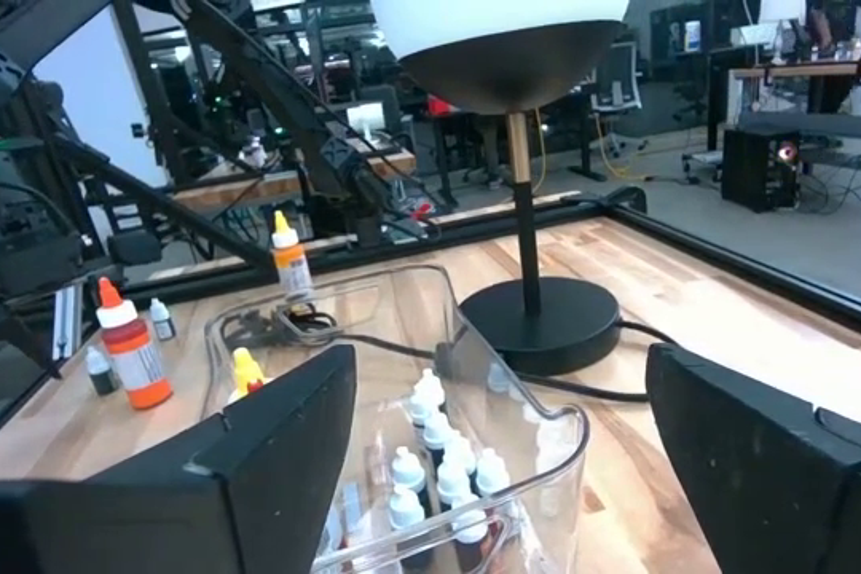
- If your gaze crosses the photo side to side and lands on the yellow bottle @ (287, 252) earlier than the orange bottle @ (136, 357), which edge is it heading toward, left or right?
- Left.
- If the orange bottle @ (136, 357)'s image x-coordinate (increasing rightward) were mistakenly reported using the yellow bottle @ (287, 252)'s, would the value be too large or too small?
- Too large.
